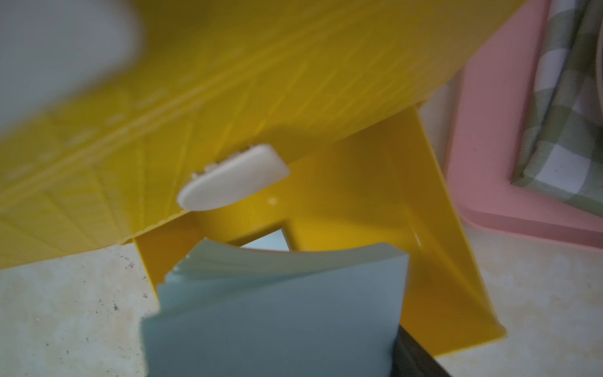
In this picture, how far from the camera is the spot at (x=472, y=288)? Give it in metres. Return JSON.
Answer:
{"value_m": 0.128}
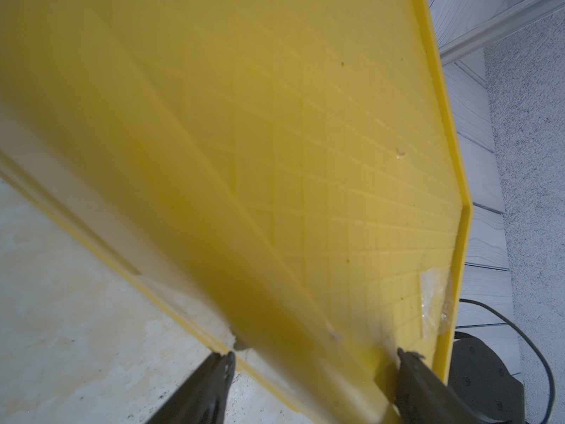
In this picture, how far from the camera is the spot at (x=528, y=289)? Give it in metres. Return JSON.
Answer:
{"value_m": 0.482}
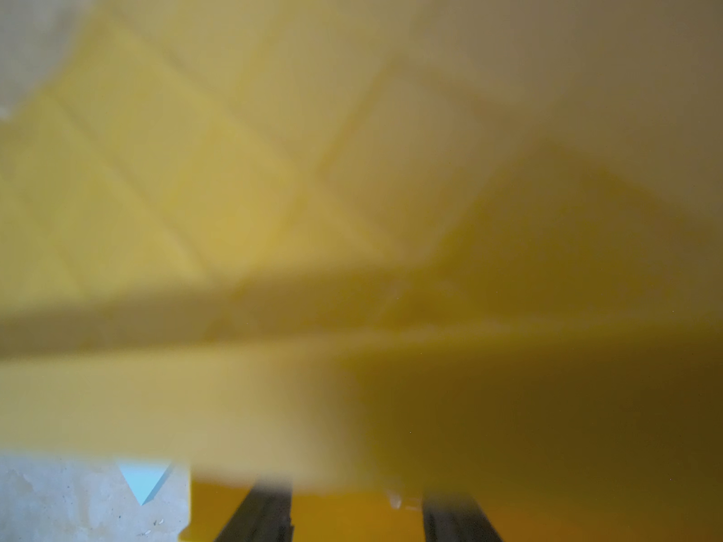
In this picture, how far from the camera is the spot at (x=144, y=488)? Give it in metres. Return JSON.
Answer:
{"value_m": 0.299}
